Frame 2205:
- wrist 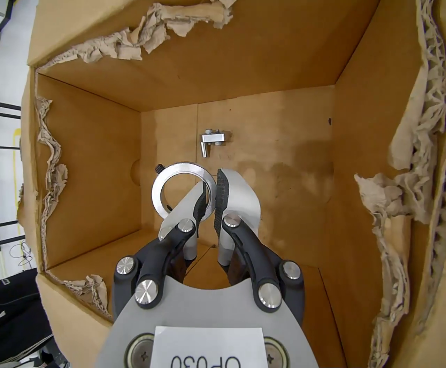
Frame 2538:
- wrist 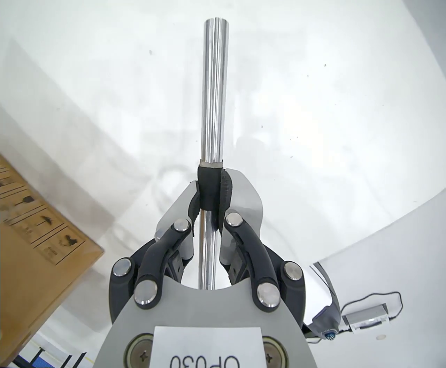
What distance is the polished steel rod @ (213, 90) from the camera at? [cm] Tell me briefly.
That's 9.7 centimetres.
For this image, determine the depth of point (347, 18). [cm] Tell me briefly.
Close to 11.0 centimetres.
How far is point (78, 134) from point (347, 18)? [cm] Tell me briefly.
About 27.5 centimetres, straight-line.
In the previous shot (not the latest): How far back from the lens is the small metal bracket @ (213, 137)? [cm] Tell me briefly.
The small metal bracket @ (213, 137) sits about 22.3 centimetres away.
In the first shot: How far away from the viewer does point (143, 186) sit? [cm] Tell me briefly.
About 30.4 centimetres.
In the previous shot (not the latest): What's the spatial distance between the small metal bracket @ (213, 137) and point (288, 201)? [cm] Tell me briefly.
Approximately 13.0 centimetres.
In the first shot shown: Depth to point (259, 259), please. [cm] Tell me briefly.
The depth is 6.5 centimetres.
